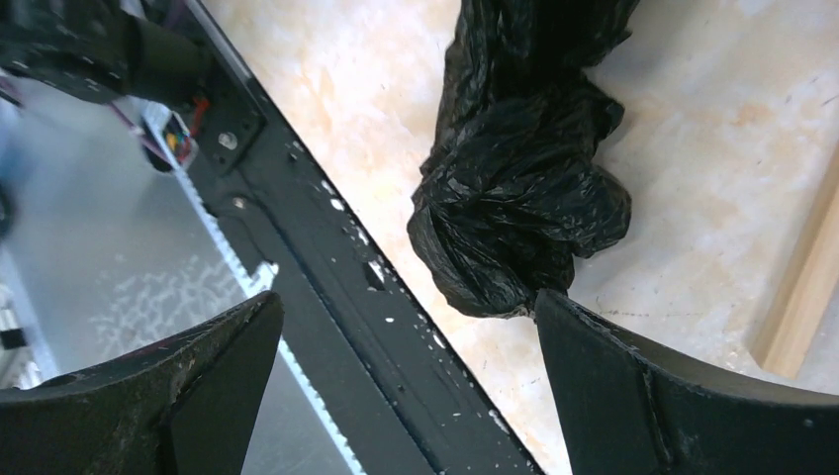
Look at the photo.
Prompt: Is the bunched bag @ column 518, row 198 positioned to the left or right of the gripper in this frame?
A) left B) right
Response: B

Prompt: how far is the bunched bag @ column 518, row 198 in front of gripper along the direction its pointing
A) 1.0 in B) 2.0 in C) 3.9 in
Response: B

